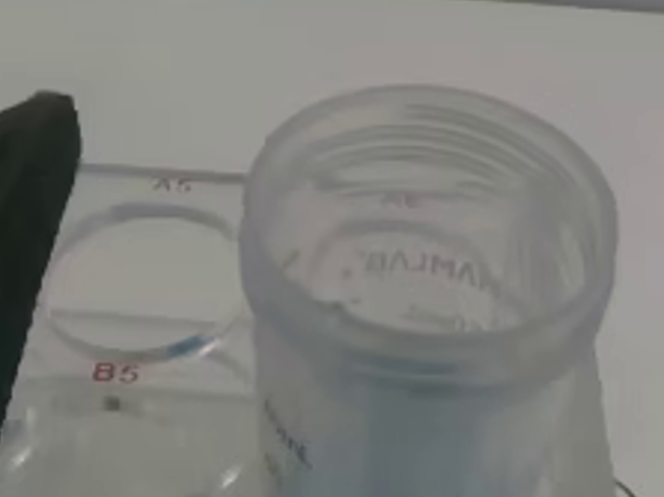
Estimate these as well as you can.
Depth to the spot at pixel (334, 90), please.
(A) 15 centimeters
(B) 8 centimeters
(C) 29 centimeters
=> (C) 29 centimeters
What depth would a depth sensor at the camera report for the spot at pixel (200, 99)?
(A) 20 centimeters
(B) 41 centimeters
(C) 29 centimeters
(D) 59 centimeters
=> (C) 29 centimeters
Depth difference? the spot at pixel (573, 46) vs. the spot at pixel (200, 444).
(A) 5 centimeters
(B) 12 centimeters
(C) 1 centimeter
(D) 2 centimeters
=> (B) 12 centimeters
